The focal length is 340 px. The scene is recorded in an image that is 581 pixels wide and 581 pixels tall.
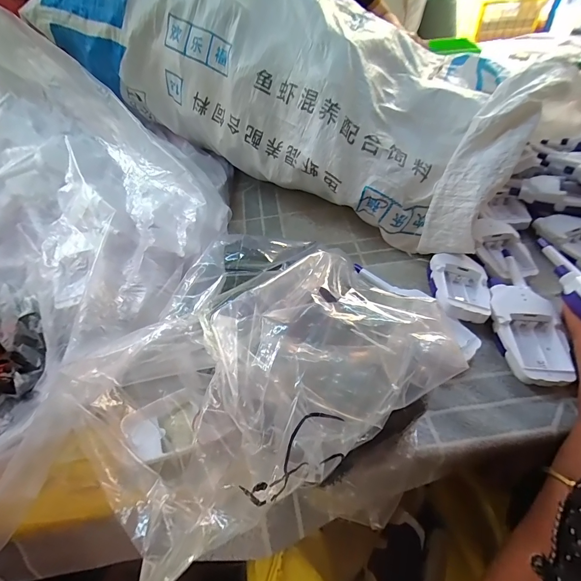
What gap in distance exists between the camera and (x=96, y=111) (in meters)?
0.500

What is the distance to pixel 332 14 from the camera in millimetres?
426

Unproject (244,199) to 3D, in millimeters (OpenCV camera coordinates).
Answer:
(-82, -165, 588)

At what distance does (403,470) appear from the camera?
310 mm

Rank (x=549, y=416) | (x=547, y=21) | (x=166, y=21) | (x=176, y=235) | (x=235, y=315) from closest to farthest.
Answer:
1. (x=235, y=315)
2. (x=549, y=416)
3. (x=176, y=235)
4. (x=166, y=21)
5. (x=547, y=21)

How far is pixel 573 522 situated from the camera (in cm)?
22.7

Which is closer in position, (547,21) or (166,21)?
(166,21)

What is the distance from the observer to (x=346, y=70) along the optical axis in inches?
16.16

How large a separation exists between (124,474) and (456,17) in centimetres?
193.6

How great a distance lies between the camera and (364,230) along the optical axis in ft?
1.676

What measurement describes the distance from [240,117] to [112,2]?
0.242 meters

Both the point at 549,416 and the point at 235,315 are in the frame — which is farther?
the point at 549,416

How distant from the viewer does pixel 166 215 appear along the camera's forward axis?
41.5 centimetres

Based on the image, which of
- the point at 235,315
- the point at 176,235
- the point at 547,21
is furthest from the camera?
the point at 547,21

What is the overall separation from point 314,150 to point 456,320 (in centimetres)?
27.2

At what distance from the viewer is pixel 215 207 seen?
0.443 m

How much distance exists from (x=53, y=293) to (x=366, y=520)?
0.383 m

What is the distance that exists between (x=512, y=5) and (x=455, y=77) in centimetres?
121.2

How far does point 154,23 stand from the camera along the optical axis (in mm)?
446

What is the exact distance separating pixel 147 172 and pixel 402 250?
1.239ft

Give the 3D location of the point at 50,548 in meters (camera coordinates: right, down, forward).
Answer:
(-0.209, 0.222, 0.311)

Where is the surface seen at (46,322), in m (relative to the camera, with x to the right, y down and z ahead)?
(-0.259, 0.033, 0.359)

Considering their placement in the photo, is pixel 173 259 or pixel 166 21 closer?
pixel 173 259
